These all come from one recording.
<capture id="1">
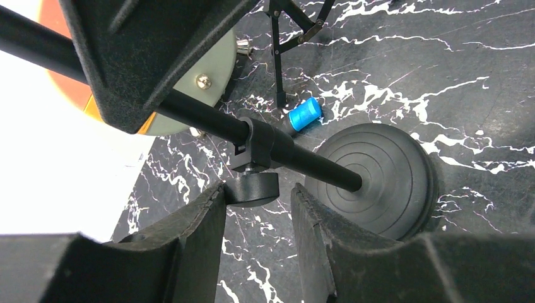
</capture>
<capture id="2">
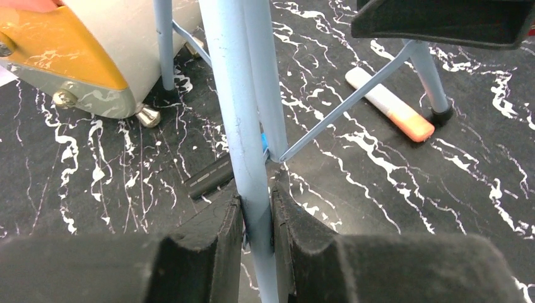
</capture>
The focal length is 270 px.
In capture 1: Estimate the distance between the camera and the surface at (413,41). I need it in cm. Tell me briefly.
24.7 centimetres, roughly.
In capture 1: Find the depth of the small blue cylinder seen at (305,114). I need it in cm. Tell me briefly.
It's about 29.4 centimetres away.
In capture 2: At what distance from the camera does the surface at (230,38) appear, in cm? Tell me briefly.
Depth: 8.3 centimetres.
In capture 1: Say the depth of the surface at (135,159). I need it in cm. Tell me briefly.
Roughly 62.9 centimetres.
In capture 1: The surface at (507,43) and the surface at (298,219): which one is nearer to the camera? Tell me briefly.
Going with the surface at (298,219).
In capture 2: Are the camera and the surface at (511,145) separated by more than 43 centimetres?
No.
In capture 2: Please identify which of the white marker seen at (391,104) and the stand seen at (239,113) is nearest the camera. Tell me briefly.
I'd say the stand.
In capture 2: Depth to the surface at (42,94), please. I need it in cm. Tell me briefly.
40.6 centimetres, roughly.
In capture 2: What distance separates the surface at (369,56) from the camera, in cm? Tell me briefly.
Maybe 35.3 centimetres.
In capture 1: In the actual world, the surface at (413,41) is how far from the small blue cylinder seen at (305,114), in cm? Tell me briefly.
Around 11.9 centimetres, point to point.
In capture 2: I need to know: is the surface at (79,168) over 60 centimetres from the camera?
No.
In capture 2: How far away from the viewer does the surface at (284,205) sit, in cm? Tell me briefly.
11.1 centimetres from the camera.
